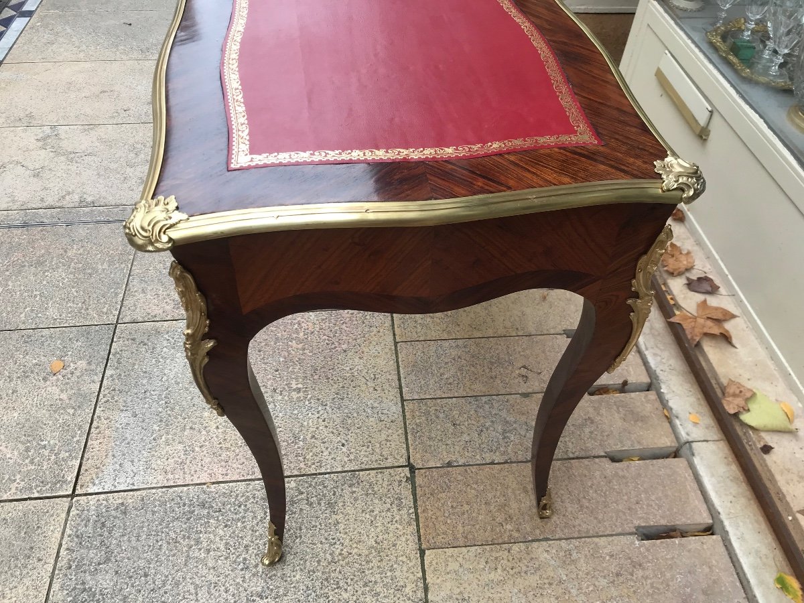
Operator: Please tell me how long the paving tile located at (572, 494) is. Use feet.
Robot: 1.4 feet end to end.
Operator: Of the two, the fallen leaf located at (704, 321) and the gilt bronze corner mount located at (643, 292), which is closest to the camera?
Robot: The nearer one is the gilt bronze corner mount.
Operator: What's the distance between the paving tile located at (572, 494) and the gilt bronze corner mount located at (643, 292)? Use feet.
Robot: Best guess: 1.4 feet.
